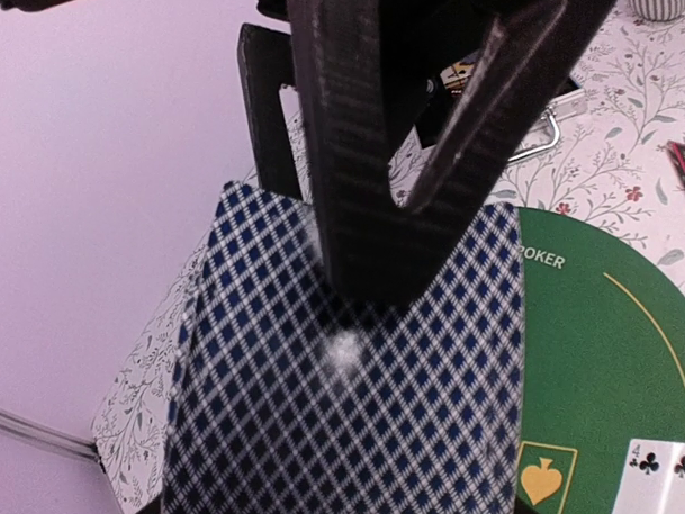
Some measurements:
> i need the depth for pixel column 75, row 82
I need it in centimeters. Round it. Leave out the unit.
42
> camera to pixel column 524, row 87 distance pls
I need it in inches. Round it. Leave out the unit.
2
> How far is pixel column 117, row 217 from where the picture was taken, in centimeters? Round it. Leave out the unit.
52
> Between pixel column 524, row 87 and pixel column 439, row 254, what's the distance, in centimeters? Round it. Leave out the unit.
3
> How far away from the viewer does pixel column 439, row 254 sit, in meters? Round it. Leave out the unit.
0.06
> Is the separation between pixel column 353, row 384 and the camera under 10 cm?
yep
